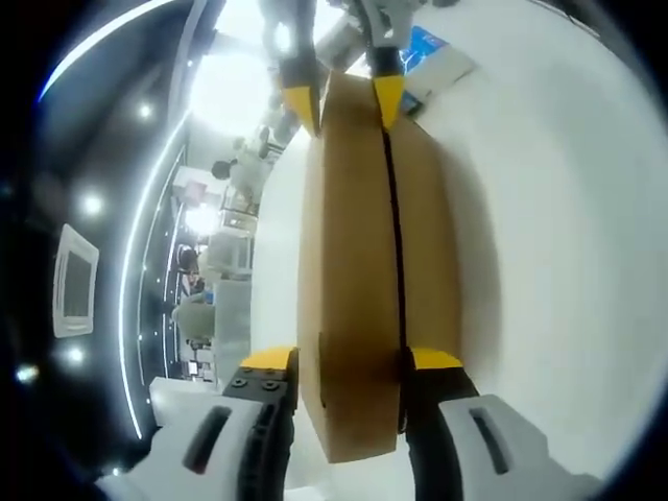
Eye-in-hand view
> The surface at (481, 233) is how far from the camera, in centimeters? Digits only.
17.9
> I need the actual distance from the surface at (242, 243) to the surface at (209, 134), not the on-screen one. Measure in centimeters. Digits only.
317.7
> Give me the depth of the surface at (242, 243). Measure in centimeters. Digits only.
225.0
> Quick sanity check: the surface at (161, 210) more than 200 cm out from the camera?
yep
